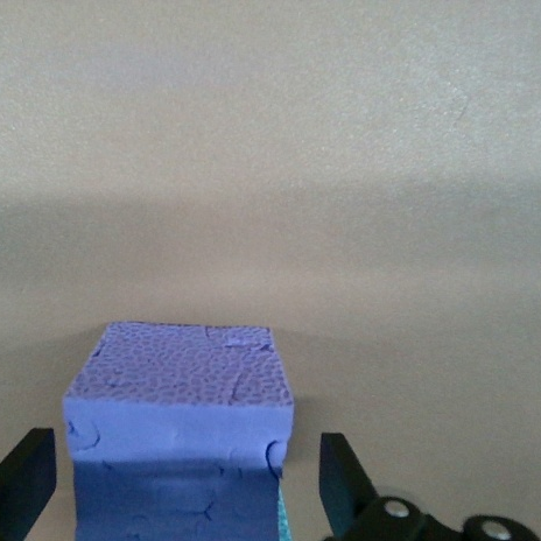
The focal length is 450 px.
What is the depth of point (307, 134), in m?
0.153
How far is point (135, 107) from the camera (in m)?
0.151
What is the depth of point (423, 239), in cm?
16.1
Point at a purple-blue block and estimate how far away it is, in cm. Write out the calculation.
Position in the image: (178, 410)
Endpoints: (68, 441), (287, 441)
Size in the image = 287 − 68 = 219 px
Actual size ≈ 5.6 cm
Distance = focal length × actual size / size in the image = 450 × 5.6 / 219 = 11.5 cm
